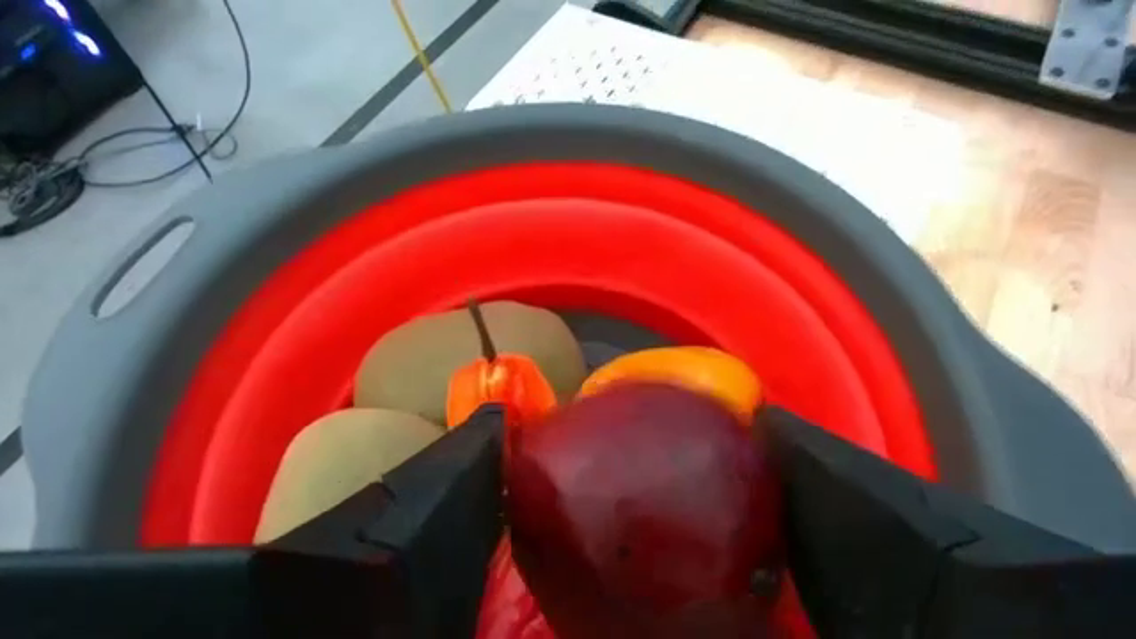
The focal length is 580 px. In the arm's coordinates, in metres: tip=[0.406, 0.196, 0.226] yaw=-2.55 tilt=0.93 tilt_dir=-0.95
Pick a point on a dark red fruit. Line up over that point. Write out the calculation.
Dark red fruit: pixel (648, 489)
Where the gripper would land: (625, 425)
Gap right in the image ~ 0.002 m
Gap up in the image ~ -0.019 m
Image right, in the arm's axes = (cos(yaw), sin(yaw)) = (cos(-2.55), sin(-2.55)) = (-0.830, -0.558)
Image up, in the arm's axes = (-sin(yaw), cos(yaw)) = (0.558, -0.830)
Move = gap right * image right + gap up * image up = 0.002 * (-0.830, -0.558) + (-0.019) * (0.558, -0.830) = (-0.012, 0.015) m
New position = tip + move = (0.406, 0.196) + (-0.012, 0.015) = (0.394, 0.211) m
Length of the move = sqrt((-0.012)**2 + 0.015**2) = 0.019 m
Already lined up (within 0.02 m)? 0.019 < 0.02, so yes
